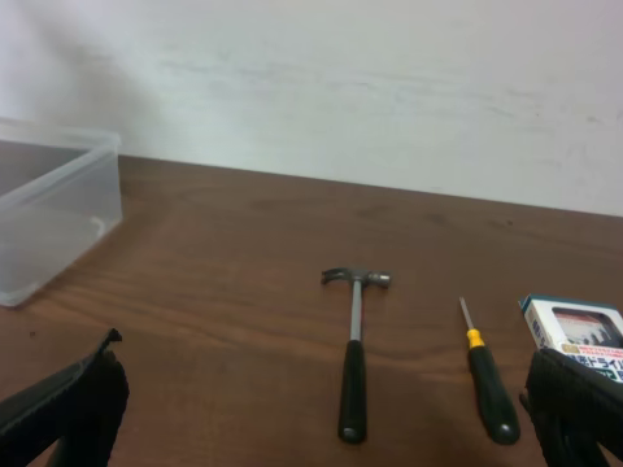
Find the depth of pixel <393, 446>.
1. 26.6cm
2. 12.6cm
1
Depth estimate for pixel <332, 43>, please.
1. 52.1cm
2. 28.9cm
1
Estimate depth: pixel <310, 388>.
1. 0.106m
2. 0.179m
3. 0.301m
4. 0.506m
3
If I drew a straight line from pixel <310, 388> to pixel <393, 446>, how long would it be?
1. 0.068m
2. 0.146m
1
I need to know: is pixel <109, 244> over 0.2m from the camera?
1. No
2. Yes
2
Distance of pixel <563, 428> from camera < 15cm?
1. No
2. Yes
2
